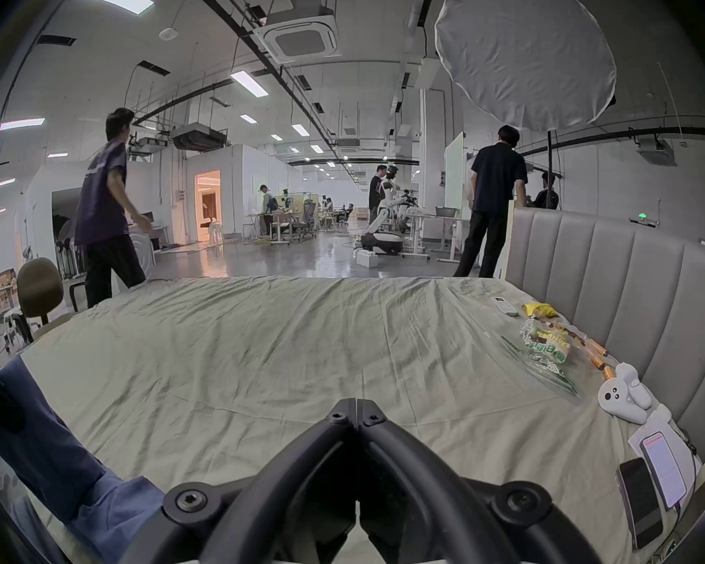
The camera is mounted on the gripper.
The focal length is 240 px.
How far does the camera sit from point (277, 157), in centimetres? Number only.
709.7

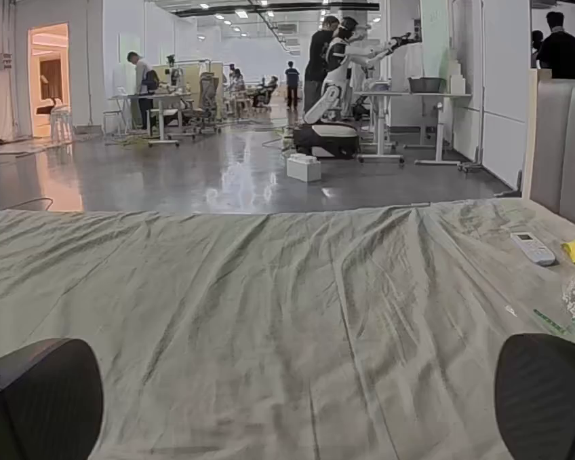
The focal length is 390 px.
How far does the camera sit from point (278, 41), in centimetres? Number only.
679.1

